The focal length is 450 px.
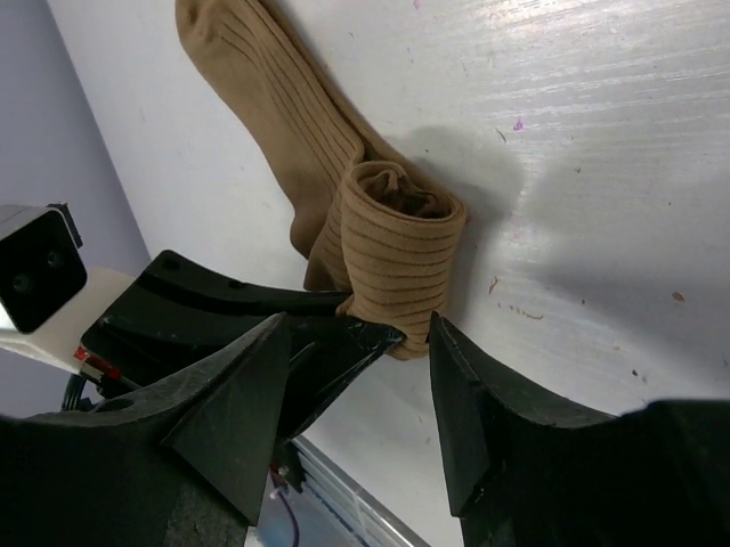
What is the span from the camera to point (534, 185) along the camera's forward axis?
143mm

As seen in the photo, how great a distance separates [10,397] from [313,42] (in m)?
0.697

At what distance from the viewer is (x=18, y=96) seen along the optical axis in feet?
1.842

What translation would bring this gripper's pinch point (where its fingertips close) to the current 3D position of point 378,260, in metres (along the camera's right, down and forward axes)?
(0.007, -0.022, 0.013)

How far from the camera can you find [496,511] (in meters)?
0.067

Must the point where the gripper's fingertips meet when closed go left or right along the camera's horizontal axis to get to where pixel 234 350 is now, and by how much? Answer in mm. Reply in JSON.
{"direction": "left", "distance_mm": 29}

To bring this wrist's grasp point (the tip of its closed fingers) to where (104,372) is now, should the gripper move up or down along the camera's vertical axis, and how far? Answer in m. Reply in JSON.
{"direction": "down", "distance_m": 0.024}

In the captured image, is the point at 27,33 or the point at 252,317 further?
the point at 27,33

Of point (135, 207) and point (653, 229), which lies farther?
point (135, 207)

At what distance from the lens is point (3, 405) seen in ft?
2.018

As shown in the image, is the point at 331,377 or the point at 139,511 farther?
the point at 331,377

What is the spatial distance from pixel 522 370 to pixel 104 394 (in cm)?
17.6

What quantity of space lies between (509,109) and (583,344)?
0.082 m

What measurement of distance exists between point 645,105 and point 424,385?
16.7 cm

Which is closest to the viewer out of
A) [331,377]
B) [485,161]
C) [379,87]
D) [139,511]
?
[139,511]

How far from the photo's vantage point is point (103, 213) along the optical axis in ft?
2.119

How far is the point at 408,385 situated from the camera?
24.9 centimetres

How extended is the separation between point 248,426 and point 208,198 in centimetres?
31.1

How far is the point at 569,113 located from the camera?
0.412ft

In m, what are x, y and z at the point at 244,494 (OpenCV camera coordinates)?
(-0.029, 0.051, 0.101)

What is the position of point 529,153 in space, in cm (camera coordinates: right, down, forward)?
(4.9, -3.7, 13.9)

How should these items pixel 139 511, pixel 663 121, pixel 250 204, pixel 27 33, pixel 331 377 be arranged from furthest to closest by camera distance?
1. pixel 27 33
2. pixel 250 204
3. pixel 331 377
4. pixel 663 121
5. pixel 139 511

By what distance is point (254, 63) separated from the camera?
0.734ft

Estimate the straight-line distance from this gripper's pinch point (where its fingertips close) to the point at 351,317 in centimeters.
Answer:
4.0

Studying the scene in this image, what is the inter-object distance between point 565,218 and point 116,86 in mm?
479

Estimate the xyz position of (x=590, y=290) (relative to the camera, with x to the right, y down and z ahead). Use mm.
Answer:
(69, 6, 142)

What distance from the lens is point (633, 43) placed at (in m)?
0.107
